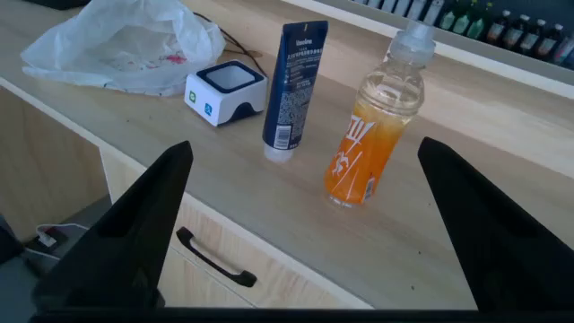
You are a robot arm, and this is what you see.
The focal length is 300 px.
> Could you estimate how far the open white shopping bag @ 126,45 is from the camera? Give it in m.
0.657 meters
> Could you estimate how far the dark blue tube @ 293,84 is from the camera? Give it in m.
0.367 meters
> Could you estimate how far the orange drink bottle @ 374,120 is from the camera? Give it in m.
0.314 meters
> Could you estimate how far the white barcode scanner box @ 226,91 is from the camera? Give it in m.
0.469 meters
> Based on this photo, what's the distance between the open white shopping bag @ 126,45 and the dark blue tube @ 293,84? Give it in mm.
498 millimeters
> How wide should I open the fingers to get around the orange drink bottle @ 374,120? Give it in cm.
6.0 centimeters
